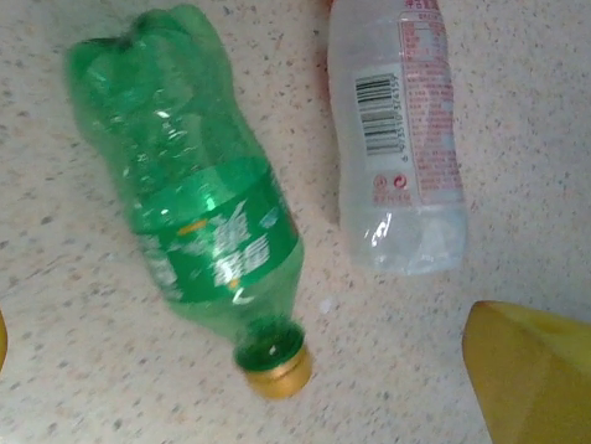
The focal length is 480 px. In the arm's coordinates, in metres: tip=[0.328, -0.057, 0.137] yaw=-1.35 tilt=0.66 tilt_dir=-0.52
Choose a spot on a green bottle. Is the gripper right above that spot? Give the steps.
Green bottle: at (202, 213)
Where the gripper would land: (98, 230)
Offset right in the image ≈ 0.023 m
Offset up in the image ≈ 0.012 m
Image right, in the arm's axes = (cos(yaw), sin(yaw)) = (cos(-1.35), sin(-1.35)) = (0.219, -0.976)
Image up, in the arm's axes = (-sin(yaw), cos(yaw)) = (0.976, 0.219)
Move = offset right × image right + offset up × image up = 0.023 × (0.219, -0.976) + 0.012 × (0.976, 0.219) = (0.017, -0.020) m
New position = tip + move = (0.328, -0.057) + (0.017, -0.020) = (0.345, -0.077) m
Distance to move = √(0.017² + (-0.020)²) = 0.026 m
Lined up (within 0.02 m)? 0.026 ≥ 0.02, so no
